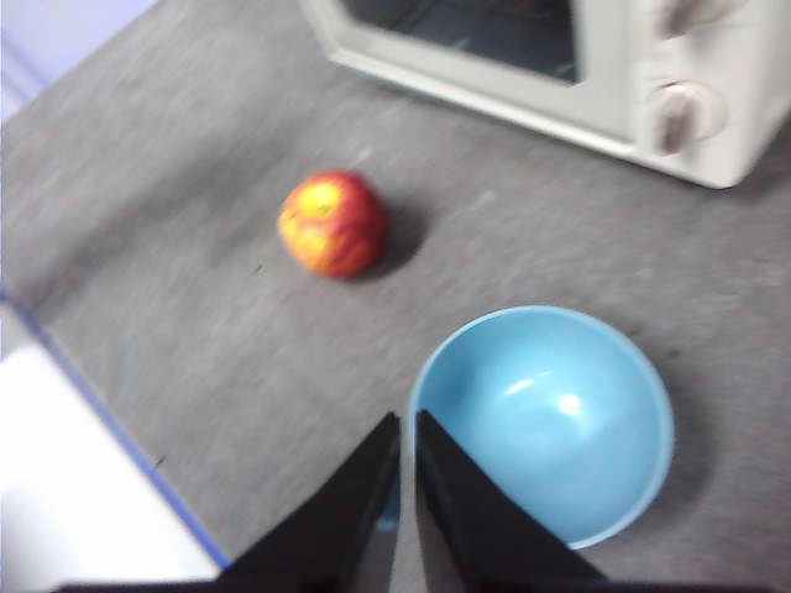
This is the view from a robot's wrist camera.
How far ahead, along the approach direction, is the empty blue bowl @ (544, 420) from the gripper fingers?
16.4 centimetres
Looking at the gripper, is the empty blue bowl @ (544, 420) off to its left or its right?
right
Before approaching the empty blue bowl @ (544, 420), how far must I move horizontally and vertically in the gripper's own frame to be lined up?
right by 7.8 centimetres, down by 10.9 centimetres
